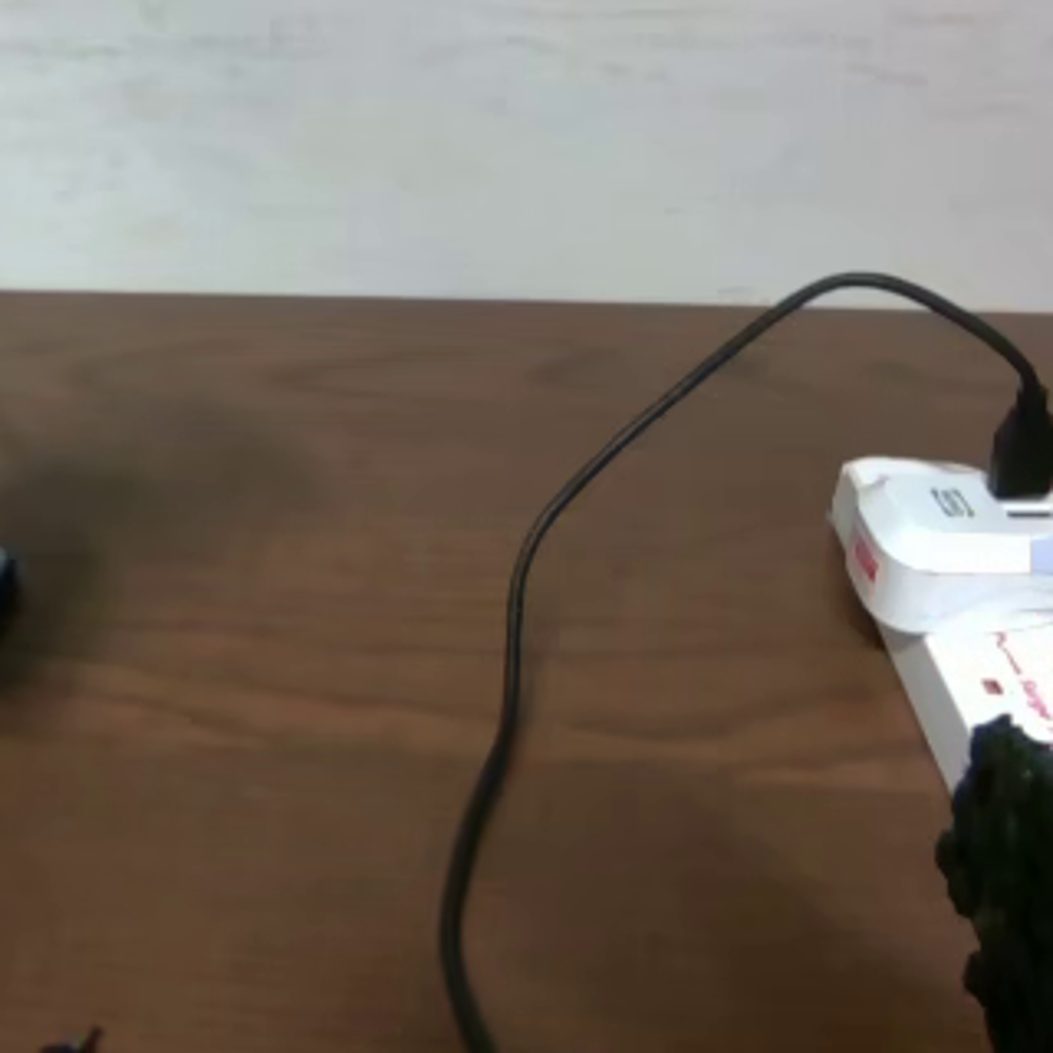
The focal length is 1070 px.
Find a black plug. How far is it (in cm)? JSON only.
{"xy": [1028, 439], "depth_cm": 32.5}
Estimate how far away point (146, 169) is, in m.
0.61
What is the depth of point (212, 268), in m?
0.64
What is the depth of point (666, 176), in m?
0.58
